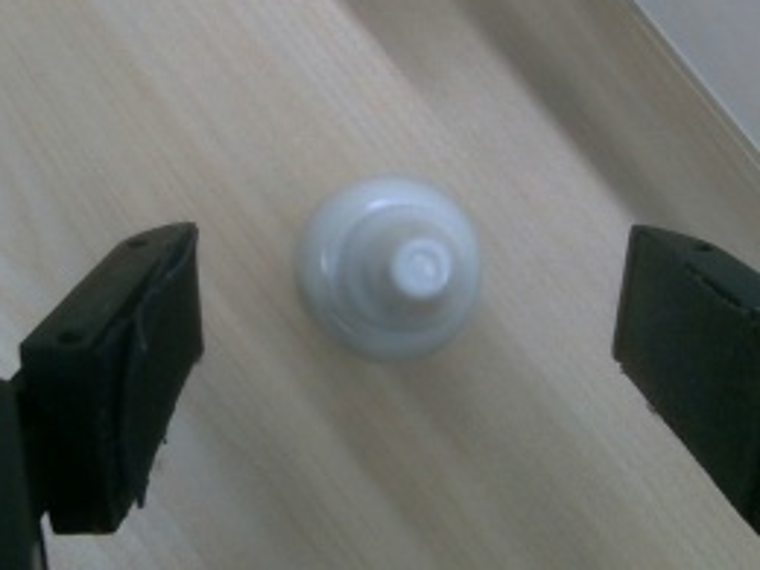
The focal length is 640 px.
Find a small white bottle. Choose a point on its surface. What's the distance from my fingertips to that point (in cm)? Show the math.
Where the fingertips would meet: at (399, 256), depth ≈ 11.2 cm
Small white bottle: at (387, 267), depth ≈ 14.8 cm
Ahead = object depth − fingertip depth = 14.8 − 11.2 = 3.6 cm
Right of the fingertips ≈ 0.0 cm
Down from the fingertips ≈ 0.5 cm
Straight-line distance = √(ahead² + right² + down²) = √(3.6² + 0.0² + 0.5²) = 3.6 cm
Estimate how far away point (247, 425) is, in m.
0.147
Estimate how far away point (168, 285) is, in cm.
8.5
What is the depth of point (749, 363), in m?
0.071
